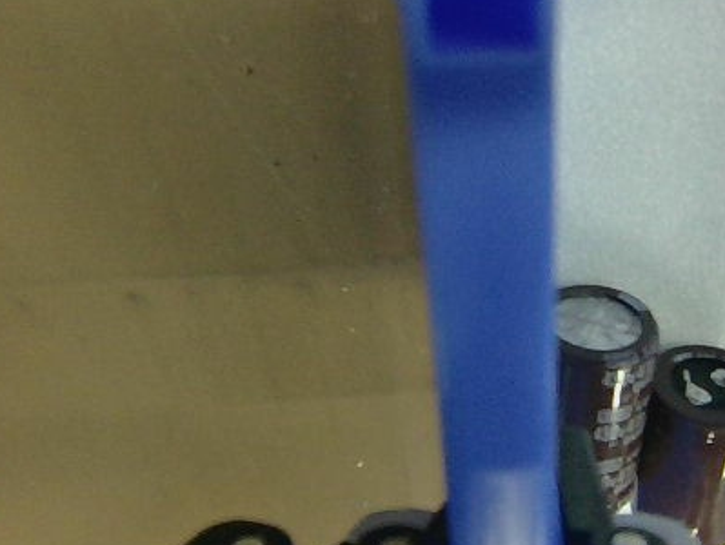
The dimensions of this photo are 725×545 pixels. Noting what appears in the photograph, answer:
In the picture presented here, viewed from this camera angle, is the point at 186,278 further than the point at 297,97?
Yes

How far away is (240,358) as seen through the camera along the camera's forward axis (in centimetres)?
27.6

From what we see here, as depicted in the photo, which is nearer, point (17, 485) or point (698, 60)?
point (698, 60)

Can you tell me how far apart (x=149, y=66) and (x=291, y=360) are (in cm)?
10.5

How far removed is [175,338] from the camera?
0.27 m

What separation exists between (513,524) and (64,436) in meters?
0.23

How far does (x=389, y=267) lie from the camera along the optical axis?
0.25 meters

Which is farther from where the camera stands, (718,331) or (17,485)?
(17,485)

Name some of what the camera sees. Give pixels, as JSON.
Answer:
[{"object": "blue wall", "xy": [476, 226]}]

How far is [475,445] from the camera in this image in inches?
3.97

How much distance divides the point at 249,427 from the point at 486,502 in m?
0.20

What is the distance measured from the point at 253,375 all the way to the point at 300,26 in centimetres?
12.2

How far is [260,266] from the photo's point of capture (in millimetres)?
252

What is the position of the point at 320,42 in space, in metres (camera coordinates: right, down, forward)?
(-0.010, -0.057, 0.207)

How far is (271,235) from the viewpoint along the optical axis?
0.24 m

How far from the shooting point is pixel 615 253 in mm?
240

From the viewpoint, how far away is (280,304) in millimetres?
261

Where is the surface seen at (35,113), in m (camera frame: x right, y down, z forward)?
(-0.084, -0.041, 0.225)
